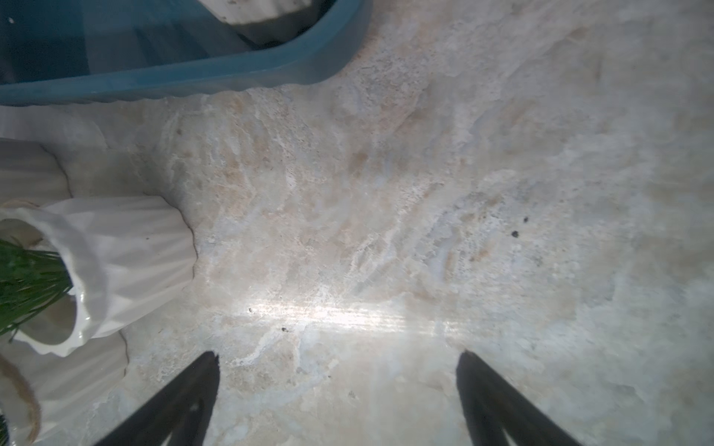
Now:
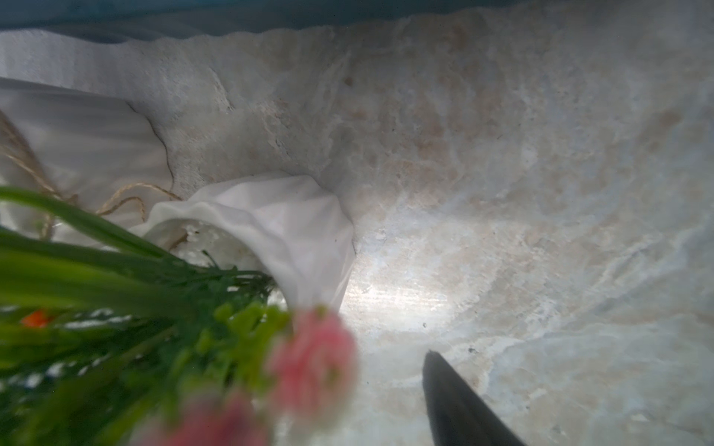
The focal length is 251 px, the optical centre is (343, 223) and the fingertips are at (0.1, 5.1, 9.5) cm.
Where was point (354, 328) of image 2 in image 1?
[204, 315]
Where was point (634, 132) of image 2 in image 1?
[345, 165]
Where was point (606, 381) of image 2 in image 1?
[374, 350]
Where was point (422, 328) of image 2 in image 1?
[248, 313]
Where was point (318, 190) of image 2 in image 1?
[158, 206]
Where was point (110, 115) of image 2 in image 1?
[21, 155]
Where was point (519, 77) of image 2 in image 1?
[275, 130]
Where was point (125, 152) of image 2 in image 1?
[25, 180]
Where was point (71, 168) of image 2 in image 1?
out of view
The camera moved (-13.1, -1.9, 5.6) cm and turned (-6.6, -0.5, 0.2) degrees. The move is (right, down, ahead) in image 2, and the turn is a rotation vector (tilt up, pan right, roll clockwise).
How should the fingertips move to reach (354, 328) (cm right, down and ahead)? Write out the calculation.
Same point in image 1: (204, 315)
Lens distortion: small
Without the rotation = (204, 315) rotated by (6.6, 0.5, -0.2) degrees = (212, 284)
Disparity in x = 212 - 354 = -142 px
Pixels from centre = 212 - 343 = -131 px
Depth = (focal length × move right - pixels from centre × move ahead) / disparity = (251 × (-13.1) - (-131) × 5.6) / (-142) = (-3288.1 - (-733.6)) / (-142) = -2554.5 / (-142) = 18.0 cm
Right of the camera ≈ 0.8 cm
Down from the camera ≈ 7.0 cm
Offset = (right, down, depth) - fingertips = (0.8, 7.0, 18.0) - (0.1, 5.1, 9.5) = (0.7, 1.9, 8.5) cm
Is that point where the fingertips would close? no
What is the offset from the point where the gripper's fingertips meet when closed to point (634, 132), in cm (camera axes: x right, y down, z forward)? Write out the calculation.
Same point in image 1: (345, 165)
Lens distortion: small
Without the rotation = (345, 165) rotated by (6.6, 0.5, -0.2) degrees = (347, 134)
Disparity in x = 347 - 634 = -287 px
Pixels from centre = 347 - 343 = 4 px
Depth = (focal length × move right - pixels from centre × move ahead) / disparity = (251 × (-13.1) - 4 × 5.6) / (-287) = (-3288.1 - 22.4) / (-287) = -3310.5 / (-287) = 11.5 cm
Right of the camera ≈ 13.4 cm
Down from the camera ≈ -3.9 cm
Offset = (right, down, depth) - fingertips = (13.4, -3.9, 11.5) - (0.1, 5.1, 9.5) = (13.3, -9.0, 2.0) cm
Is that point where the fingertips would close? no
